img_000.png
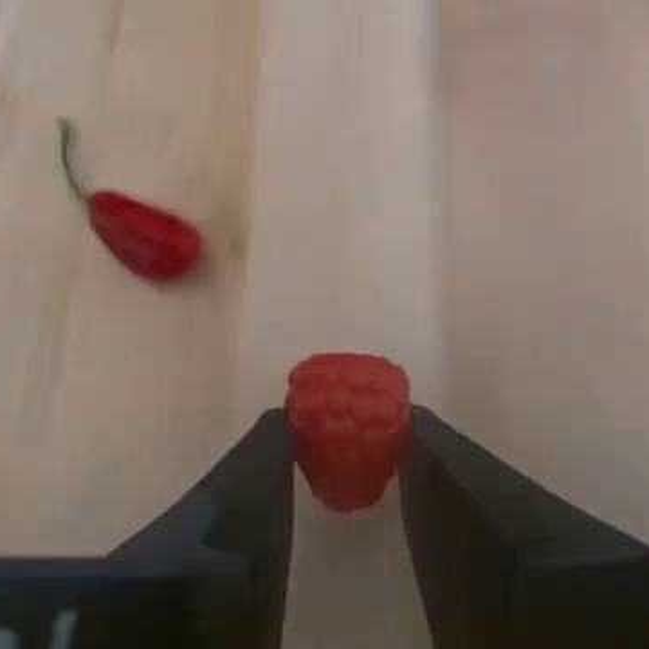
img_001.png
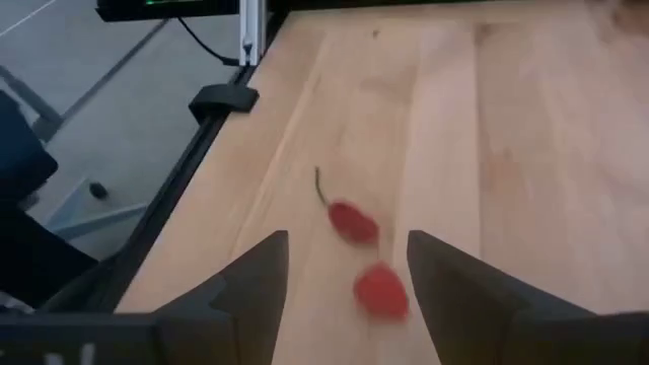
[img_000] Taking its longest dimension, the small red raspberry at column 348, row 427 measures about 27 millimeters.
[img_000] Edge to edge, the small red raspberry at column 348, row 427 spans 19 millimeters.
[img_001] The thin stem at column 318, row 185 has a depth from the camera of 219 millimeters.
